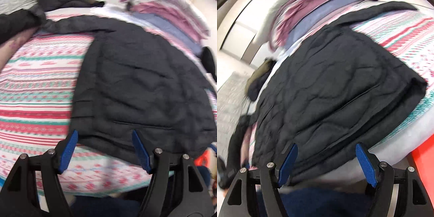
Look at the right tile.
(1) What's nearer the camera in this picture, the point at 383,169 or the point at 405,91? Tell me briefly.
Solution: The closer one is the point at 383,169.
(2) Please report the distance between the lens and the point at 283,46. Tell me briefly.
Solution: Somewhere near 0.685 m.
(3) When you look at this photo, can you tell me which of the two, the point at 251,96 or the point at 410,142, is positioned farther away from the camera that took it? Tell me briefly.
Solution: The point at 251,96 sits farther back.
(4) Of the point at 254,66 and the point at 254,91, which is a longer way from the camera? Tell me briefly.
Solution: That's the point at 254,66.
